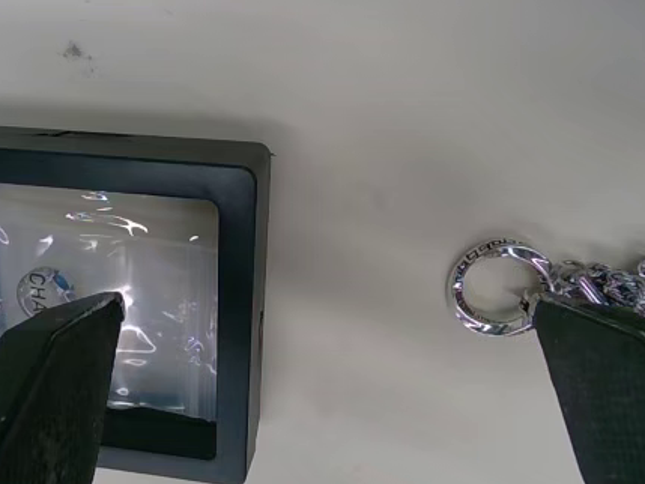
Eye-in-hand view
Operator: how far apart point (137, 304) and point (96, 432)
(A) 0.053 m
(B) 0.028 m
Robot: A
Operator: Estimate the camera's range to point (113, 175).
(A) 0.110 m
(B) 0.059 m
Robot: A
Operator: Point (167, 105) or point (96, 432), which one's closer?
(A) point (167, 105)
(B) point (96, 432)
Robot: B
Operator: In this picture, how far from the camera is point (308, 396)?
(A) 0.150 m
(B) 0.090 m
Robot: A
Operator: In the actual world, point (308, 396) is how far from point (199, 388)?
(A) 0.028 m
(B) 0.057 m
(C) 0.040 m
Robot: A
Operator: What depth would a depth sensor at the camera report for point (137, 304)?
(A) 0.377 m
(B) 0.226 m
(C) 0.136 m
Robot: C
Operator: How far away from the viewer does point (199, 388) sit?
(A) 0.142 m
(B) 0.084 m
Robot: A
